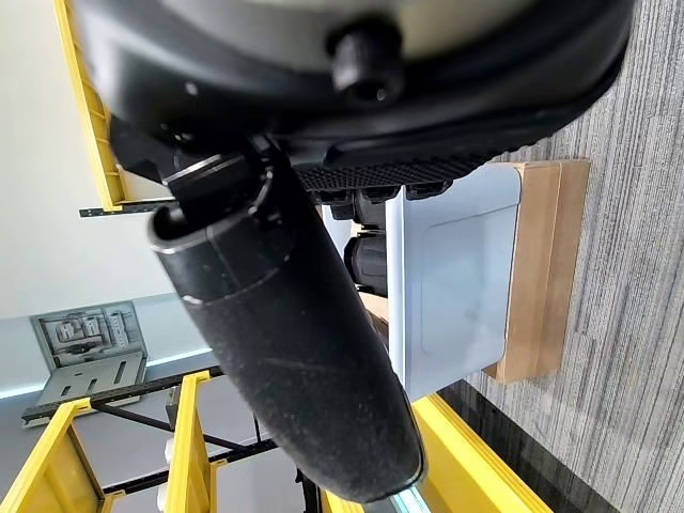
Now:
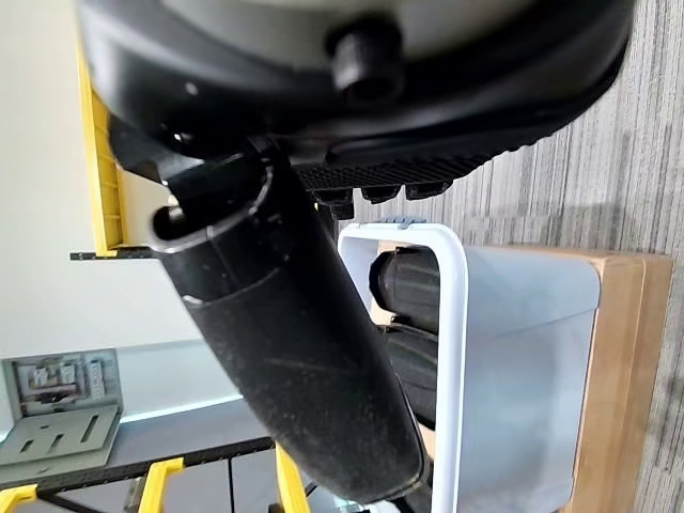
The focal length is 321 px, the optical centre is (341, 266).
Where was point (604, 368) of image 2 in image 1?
[527, 253]
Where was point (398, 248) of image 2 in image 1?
hidden
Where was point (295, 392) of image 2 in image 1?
on the gripper
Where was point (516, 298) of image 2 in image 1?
[447, 196]
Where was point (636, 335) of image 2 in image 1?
[556, 226]
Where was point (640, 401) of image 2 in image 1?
[561, 280]
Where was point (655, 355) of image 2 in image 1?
[574, 243]
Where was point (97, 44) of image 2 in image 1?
on the gripper
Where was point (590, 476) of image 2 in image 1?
[519, 337]
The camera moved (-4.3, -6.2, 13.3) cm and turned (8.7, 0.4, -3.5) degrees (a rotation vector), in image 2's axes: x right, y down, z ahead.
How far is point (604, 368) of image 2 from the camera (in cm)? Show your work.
Match in image 1: (527, 253)
Lens distortion: small
Without the rotation = (527, 253) rotated by (-8.7, -0.4, 3.5) degrees = (524, 313)
Parallax in x = 524 - 604 = -80 px
Pixels from centre = 524 - 341 = 183 px
Depth = (focal length × move right - pixels from centre × move ahead) / parallax = (321 × (-4.3) - 183 × 13.3) / (-80) = (-1380.3 - 2433.9) / (-80) = -3814.2 / (-80) = 47.7 cm
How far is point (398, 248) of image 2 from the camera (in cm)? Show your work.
Match in image 1: hidden, so can't triangulate
Estimated depth ≈ 54.9 cm
